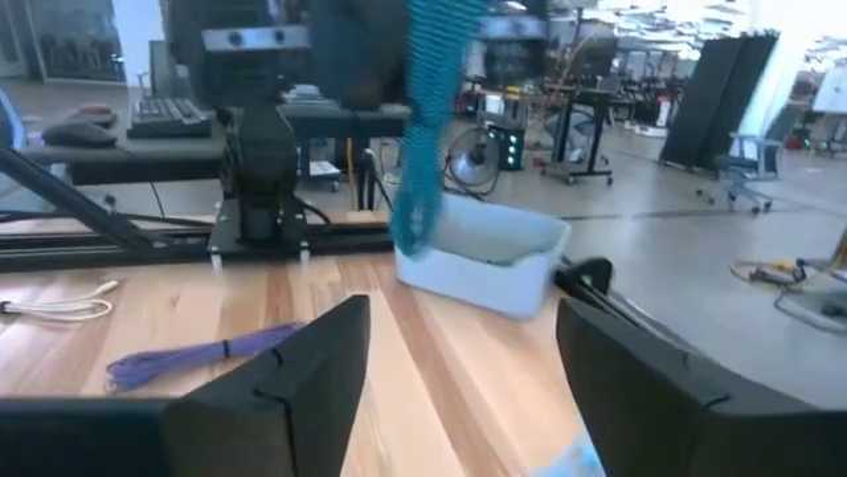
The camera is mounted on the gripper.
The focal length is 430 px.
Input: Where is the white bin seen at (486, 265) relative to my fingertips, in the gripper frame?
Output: right by 2.2 in, then down by 5.3 in, then forward by 13.2 in
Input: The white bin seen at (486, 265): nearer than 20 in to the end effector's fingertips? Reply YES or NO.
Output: YES
